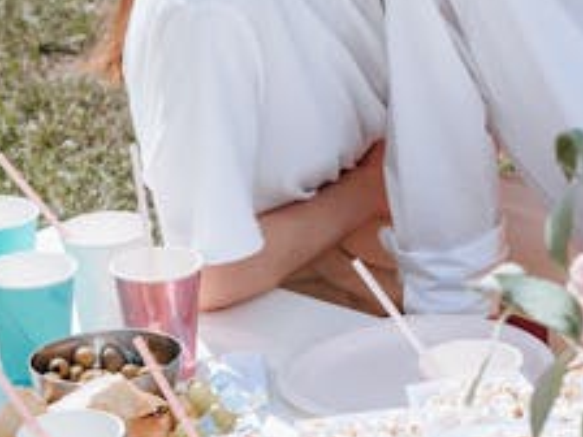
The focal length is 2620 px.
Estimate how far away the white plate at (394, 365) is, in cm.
286.9
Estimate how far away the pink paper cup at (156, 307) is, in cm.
278.7
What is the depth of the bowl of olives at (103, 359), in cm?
267.3
